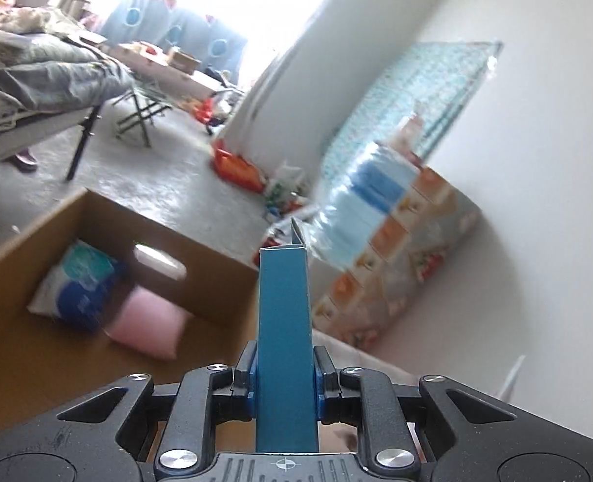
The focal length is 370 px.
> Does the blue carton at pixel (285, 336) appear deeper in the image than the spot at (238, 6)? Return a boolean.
False
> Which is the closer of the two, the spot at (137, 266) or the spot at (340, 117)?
spot at (137, 266)
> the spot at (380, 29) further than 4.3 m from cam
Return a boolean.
False
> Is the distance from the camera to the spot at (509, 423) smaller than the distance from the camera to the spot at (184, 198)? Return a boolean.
True
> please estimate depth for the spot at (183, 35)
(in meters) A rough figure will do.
3.2
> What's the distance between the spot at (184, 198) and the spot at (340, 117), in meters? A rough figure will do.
1.3
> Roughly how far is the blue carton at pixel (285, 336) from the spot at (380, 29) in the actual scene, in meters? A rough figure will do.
2.6
